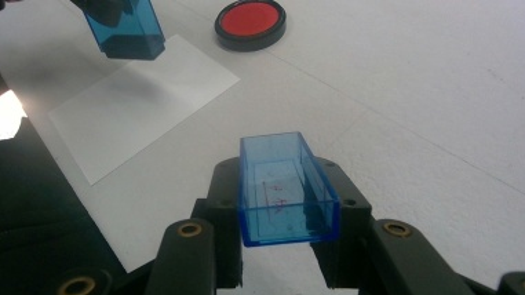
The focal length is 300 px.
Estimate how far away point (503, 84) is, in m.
0.21
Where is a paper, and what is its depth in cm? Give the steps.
Pixel: (142, 97)
Endpoints: (69, 149), (205, 55)
Size in pixels = √((205 - 69)² + (149 - 55)²) = 165 px
Physical size ≈ 14.6 cm
Depth = focal length · physical size / size in pixels = 300 · 14.6 / 165 = 26.5 cm
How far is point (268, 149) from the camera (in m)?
0.13
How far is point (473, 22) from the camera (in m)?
0.25
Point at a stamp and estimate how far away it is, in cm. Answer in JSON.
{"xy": [124, 26], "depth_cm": 21.3}
